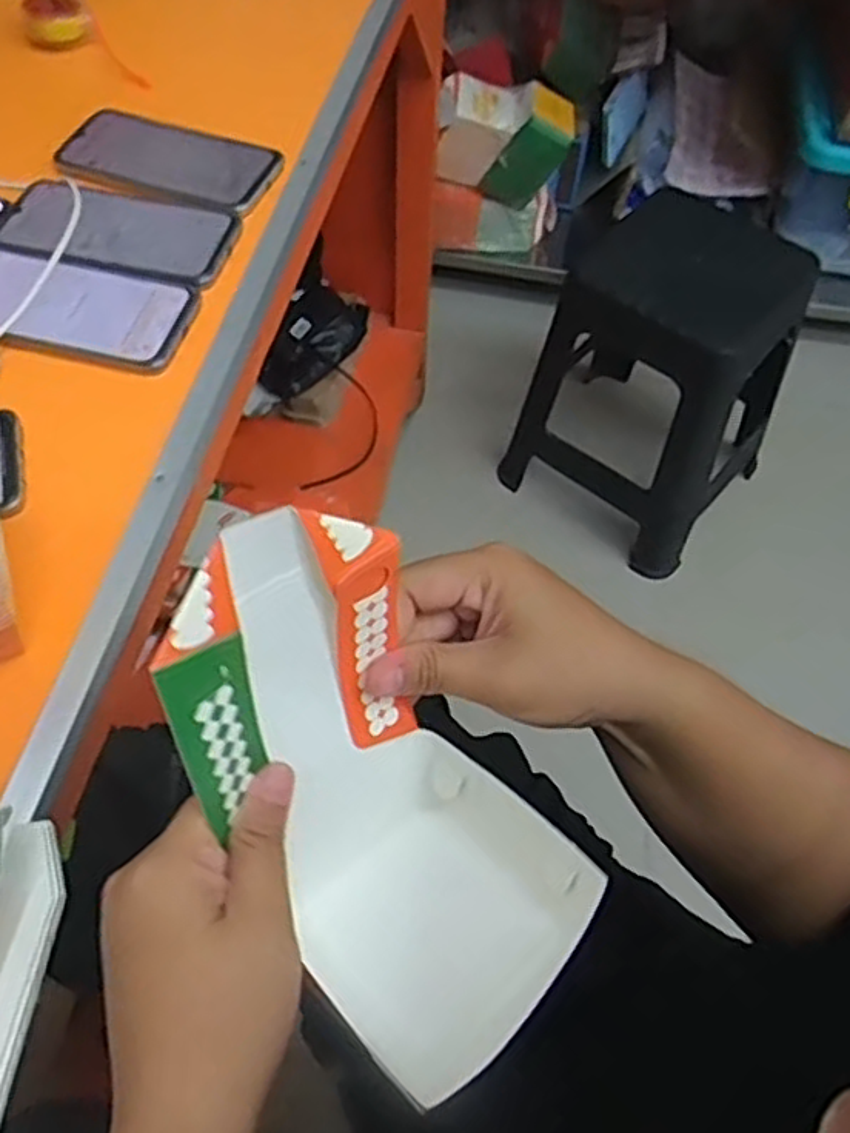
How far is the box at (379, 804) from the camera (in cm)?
36.4
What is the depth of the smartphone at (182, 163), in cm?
70.9
